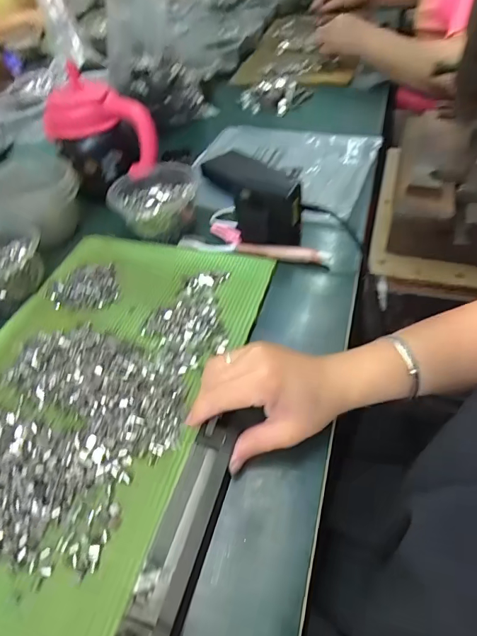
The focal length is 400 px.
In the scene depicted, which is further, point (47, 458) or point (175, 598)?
point (47, 458)

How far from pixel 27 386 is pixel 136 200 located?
0.962ft

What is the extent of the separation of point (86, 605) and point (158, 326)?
233 millimetres

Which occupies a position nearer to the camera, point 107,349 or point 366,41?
point 107,349

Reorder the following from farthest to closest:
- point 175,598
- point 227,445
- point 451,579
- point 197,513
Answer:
point 227,445, point 197,513, point 175,598, point 451,579

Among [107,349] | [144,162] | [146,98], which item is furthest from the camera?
[146,98]

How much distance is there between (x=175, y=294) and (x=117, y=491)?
0.215 m

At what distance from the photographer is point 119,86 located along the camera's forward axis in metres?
0.724

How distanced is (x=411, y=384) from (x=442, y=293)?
18.2cm

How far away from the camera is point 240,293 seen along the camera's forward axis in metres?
0.429

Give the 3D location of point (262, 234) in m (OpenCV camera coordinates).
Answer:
(0.031, -0.105, 0.508)

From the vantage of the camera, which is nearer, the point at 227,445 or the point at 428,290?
the point at 227,445

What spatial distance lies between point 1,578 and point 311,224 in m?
0.462

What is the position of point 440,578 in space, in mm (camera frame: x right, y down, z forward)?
(71, 92, 142)

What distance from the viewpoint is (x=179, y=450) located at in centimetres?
31.6

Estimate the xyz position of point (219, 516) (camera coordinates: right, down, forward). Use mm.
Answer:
(-14, 145, 294)

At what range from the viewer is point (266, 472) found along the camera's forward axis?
1.010ft

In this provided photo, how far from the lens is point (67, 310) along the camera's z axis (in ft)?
1.459

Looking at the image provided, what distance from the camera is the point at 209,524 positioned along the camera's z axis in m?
0.282

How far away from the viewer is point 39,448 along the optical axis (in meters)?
0.315

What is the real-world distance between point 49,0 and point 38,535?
1385 millimetres

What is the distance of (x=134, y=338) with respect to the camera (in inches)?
15.88

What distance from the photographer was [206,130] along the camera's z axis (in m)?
0.838
